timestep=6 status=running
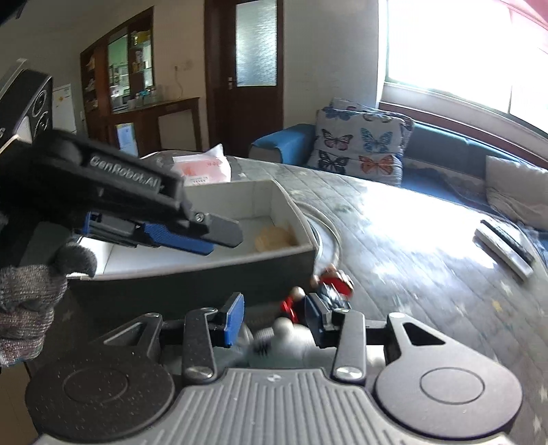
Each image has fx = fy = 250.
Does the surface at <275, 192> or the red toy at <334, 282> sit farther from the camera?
The surface at <275, 192>
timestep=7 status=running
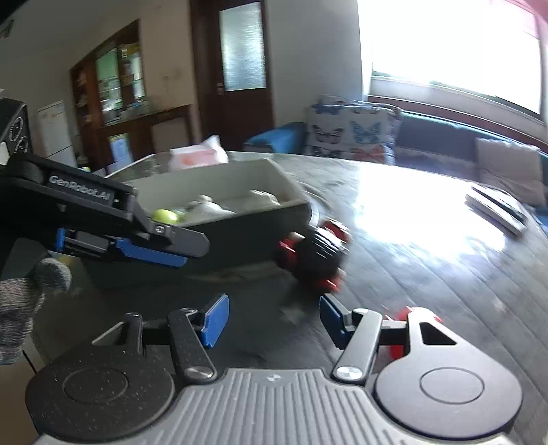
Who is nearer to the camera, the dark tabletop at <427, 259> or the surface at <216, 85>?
The dark tabletop at <427, 259>
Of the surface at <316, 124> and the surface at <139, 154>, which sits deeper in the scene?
The surface at <139, 154>
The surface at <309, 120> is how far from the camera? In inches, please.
Approximately 64.8 inches
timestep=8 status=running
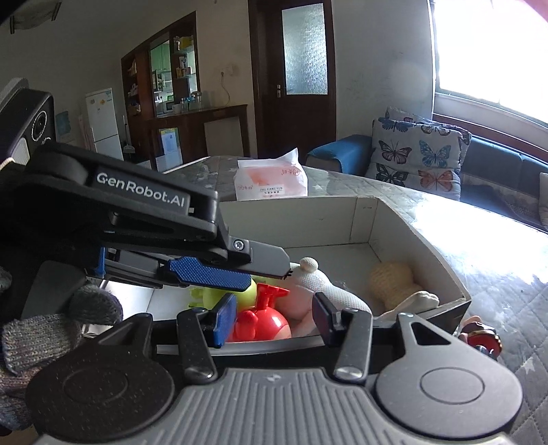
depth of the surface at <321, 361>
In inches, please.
Approximately 5.2 inches
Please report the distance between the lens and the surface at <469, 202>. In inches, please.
Approximately 45.9 inches
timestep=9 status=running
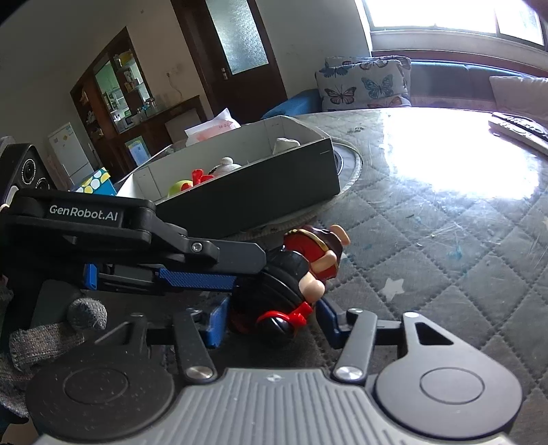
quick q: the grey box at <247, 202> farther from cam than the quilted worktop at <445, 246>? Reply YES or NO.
YES
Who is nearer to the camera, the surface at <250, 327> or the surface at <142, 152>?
The surface at <250, 327>
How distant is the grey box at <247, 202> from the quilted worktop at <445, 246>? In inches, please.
Approximately 7.7 inches
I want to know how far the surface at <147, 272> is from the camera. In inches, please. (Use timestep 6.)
Approximately 8.6 inches
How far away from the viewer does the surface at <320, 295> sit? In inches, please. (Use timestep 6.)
Approximately 9.1 inches
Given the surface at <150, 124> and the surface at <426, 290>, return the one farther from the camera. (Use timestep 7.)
The surface at <150, 124>
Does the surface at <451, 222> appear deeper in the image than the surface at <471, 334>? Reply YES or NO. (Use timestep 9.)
YES
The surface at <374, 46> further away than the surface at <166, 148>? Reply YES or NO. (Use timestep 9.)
YES
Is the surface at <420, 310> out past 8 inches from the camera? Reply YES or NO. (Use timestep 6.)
YES
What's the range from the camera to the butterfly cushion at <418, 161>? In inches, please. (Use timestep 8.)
Approximately 51.2 inches
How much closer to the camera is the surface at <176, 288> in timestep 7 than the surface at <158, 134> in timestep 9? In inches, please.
93.1 inches
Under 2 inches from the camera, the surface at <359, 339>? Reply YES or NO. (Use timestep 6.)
NO
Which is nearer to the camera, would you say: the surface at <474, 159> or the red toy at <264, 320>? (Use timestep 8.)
The red toy at <264, 320>
